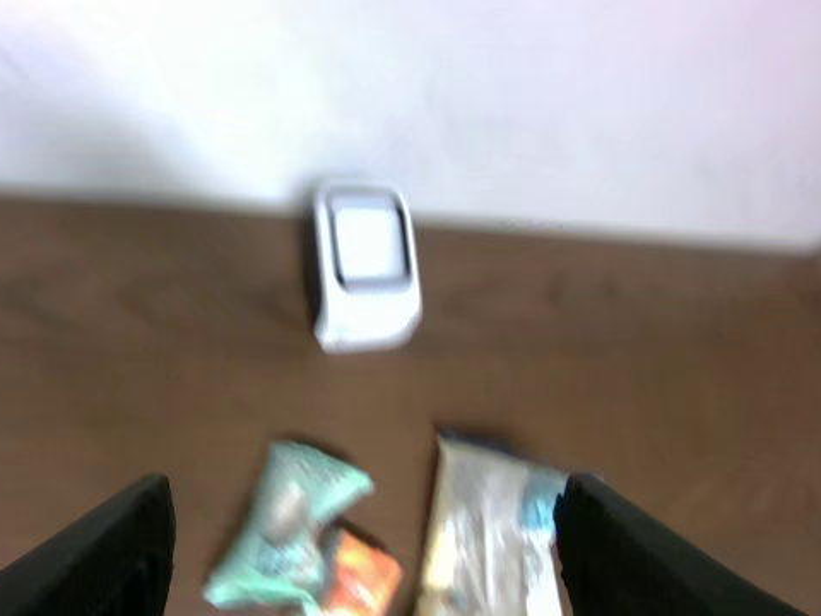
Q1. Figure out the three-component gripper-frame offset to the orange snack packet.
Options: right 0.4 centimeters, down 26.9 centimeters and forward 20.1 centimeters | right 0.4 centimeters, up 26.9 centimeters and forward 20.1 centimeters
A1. right 0.4 centimeters, down 26.9 centimeters and forward 20.1 centimeters

